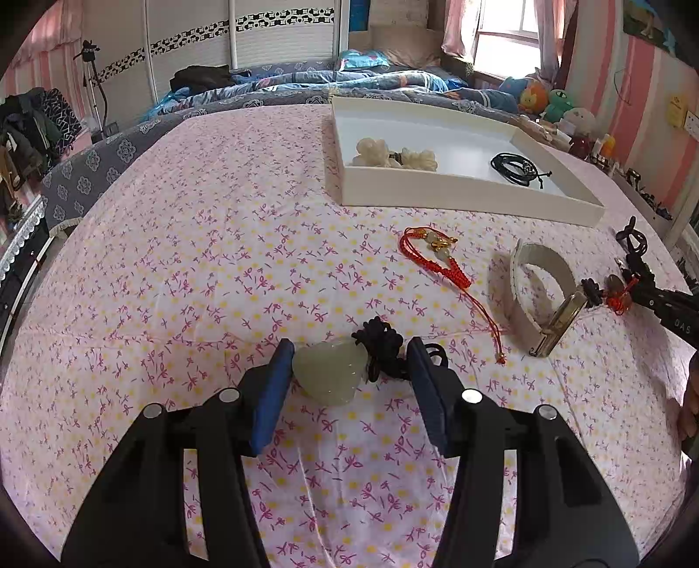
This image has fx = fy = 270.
Q1. In terms of distance from the camera, by what margin does pixel (254, 251) exceed pixel (386, 420)? Tell me briefly.
A1. Pixel (254, 251) is 61 mm farther back.

Q2. Could you work out the distance between pixel (351, 119) and pixel (259, 427)? Tell me briefly.
A2. Roughly 391 mm.

Q3. Pixel (259, 427) or pixel (528, 272): which one is nearer the camera? Tell me briefly.
A3. Closer: pixel (259, 427)

Q4. Find the distance between pixel (351, 119) and the camera. Tell me briefly.
A4. It's roughly 344 mm from the lens.

Q5. What's the depth to pixel (443, 394)? Tell me briefly.
A5. Roughly 75 mm.

Q6. Let me know the depth of pixel (273, 301). Tell me briefly.
A6. Estimated at 146 mm.

